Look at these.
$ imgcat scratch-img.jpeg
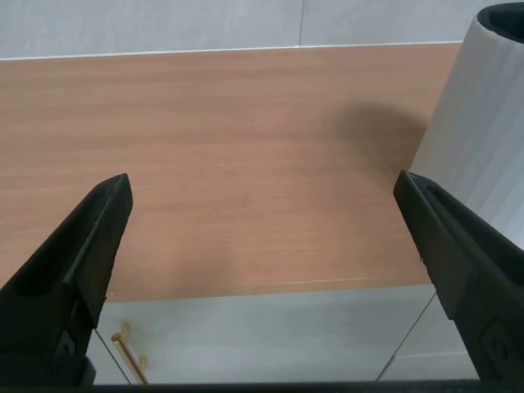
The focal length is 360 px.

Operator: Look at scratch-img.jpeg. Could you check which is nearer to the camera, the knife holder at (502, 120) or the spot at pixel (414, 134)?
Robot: The knife holder at (502, 120).
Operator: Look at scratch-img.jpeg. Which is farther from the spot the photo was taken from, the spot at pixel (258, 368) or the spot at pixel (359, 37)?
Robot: The spot at pixel (359, 37).
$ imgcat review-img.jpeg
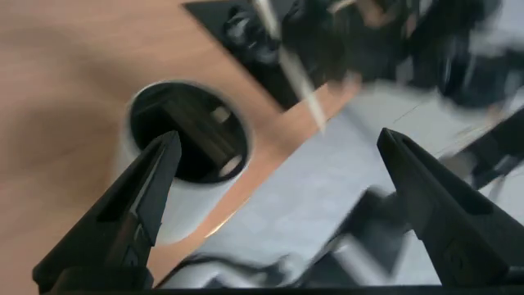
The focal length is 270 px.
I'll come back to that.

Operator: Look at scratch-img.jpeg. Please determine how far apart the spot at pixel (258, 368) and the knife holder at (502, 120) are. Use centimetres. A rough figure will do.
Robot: 45 cm.
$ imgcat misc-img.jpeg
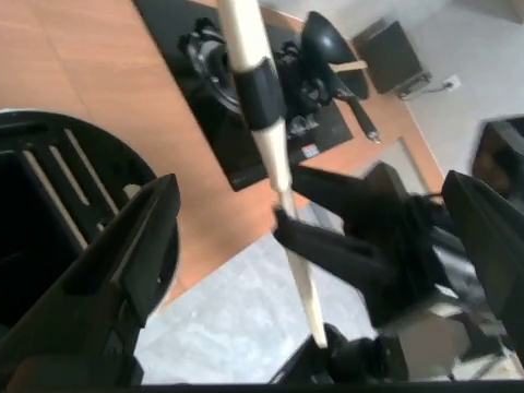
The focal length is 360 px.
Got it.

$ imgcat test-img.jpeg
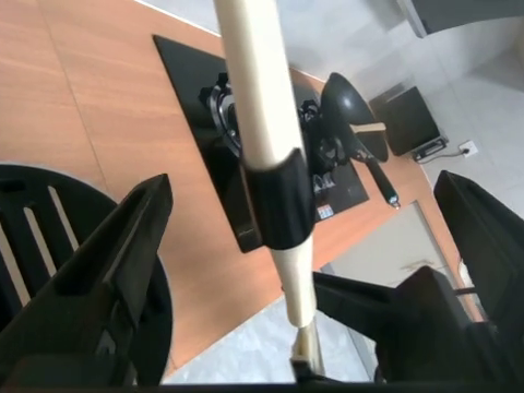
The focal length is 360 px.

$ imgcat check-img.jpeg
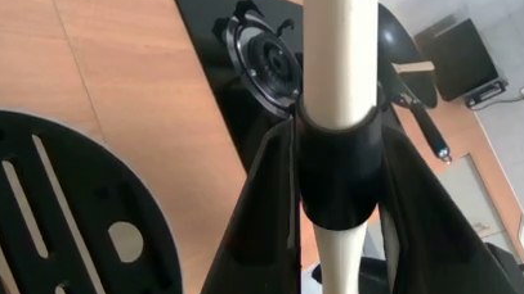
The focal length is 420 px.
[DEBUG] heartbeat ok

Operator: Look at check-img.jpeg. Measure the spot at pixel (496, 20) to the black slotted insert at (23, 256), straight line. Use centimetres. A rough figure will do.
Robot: 201 cm.
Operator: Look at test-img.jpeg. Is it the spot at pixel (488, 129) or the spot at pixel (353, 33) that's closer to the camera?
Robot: The spot at pixel (353, 33).
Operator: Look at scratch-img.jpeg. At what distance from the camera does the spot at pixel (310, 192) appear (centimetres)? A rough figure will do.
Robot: 42 cm.
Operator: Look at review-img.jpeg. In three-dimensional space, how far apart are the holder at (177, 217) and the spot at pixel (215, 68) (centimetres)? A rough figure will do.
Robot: 45 cm.
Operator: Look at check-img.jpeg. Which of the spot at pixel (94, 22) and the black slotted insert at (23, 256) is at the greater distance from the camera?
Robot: The spot at pixel (94, 22).
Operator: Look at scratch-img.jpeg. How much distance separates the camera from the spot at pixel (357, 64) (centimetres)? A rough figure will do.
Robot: 69 cm.
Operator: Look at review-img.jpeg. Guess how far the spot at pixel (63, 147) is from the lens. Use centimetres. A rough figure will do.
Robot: 38 cm.
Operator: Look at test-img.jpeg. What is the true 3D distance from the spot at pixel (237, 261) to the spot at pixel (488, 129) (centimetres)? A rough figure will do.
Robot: 168 cm.
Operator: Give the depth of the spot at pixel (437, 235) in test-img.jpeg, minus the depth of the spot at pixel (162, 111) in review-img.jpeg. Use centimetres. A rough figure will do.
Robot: 134 cm.
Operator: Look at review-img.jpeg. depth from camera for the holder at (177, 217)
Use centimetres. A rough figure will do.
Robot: 31 cm.
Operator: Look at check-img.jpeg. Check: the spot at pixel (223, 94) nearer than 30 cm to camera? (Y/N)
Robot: N.
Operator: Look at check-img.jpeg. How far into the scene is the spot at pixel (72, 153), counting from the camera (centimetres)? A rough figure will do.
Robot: 18 cm.
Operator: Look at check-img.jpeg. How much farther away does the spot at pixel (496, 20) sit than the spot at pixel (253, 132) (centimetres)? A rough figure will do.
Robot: 111 cm.
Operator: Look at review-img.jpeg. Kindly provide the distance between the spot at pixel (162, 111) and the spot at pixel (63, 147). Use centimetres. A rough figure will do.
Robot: 21 cm.
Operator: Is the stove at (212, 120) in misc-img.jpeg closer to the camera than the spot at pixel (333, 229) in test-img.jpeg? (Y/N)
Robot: Y.
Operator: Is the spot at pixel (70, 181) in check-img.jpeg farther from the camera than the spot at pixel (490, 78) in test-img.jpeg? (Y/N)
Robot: N.
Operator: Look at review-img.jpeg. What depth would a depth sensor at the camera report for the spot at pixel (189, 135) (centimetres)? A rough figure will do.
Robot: 30 cm.
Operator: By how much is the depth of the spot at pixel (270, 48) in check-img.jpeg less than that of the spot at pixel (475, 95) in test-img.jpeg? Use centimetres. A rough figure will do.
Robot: 99 cm.
